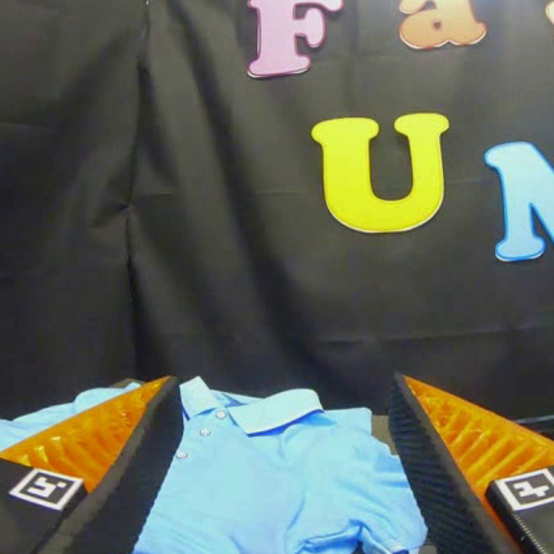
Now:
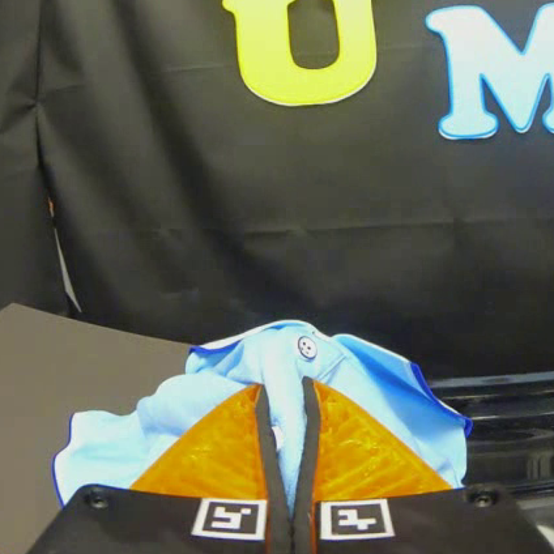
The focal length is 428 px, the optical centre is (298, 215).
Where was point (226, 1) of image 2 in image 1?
[315, 132]
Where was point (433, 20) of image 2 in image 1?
[491, 156]
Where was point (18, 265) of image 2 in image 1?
[96, 353]
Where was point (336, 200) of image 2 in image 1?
[406, 314]
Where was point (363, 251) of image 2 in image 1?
[428, 360]
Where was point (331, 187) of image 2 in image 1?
[402, 303]
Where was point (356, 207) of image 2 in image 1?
[423, 320]
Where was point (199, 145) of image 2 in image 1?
[283, 260]
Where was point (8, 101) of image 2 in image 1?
[103, 197]
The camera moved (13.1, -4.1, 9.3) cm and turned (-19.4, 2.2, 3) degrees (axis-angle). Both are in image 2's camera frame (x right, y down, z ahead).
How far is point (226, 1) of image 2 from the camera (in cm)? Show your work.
Same point in image 1: (315, 132)
Lens distortion: too large to triangulate
Depth by eye ≈ 77.9 cm
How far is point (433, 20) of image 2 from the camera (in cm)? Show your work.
Same point in image 1: (491, 156)
Lens distortion: too large to triangulate
Depth by eye ≈ 70.4 cm
